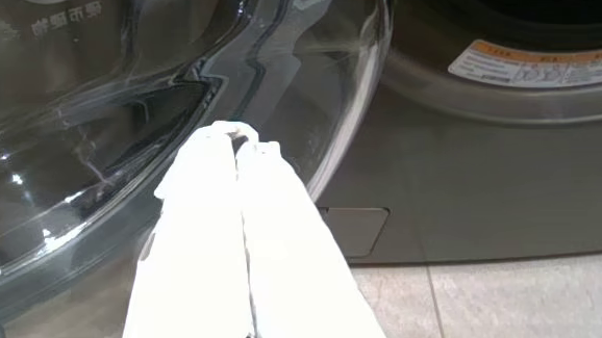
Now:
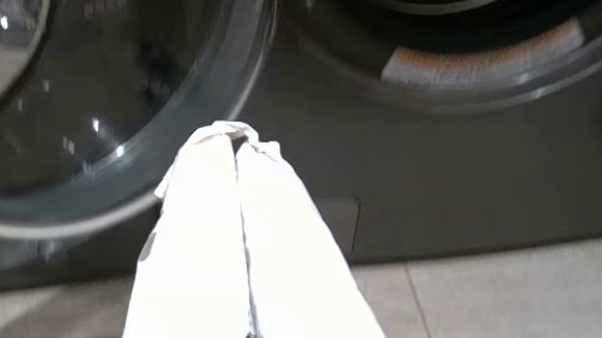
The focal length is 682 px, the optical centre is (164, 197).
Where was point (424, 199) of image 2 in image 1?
[468, 209]
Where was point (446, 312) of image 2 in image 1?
[471, 334]
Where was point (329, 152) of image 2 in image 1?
[362, 157]
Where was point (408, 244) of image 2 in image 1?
[437, 251]
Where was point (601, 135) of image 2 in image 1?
out of view
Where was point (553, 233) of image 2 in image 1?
out of view
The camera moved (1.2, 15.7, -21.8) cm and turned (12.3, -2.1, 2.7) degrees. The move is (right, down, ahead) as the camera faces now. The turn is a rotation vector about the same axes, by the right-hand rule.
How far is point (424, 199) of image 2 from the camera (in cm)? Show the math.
In image 1: (468, 209)
Lens distortion: small
Corrected for the turn = (468, 209) rotated by (-12.3, 2.1, -2.7) degrees = (511, 344)
Disparity in y = 344 − 199 = 145 px
Pixels from centre = 344 − 197 = 147 px
Depth = (focal length × move down − pixels from centre × move ahead) / disparity = (682 × 15.7 − 147 × (-21.8)) / 145 = (10707.4 − (-3204.6)) / 145 = 13912 / 145 = 95.9 cm
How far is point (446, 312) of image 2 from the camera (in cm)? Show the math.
In image 1: (471, 334)
Lens distortion: small
Corrected for the turn = (471, 334) rotated by (-12.3, 2.1, -2.7) degrees = (534, 483)
Disparity in y = 483 − 312 = 171 px
Pixels from centre = 483 − 197 = 286 px
Depth = (focal length × move down − pixels from centre × move ahead) / disparity = (682 × 15.7 − 286 × (-21.8)) / 171 = (10707.4 − (-6234.8)) / 171 = 16942.2 / 171 = 99.1 cm
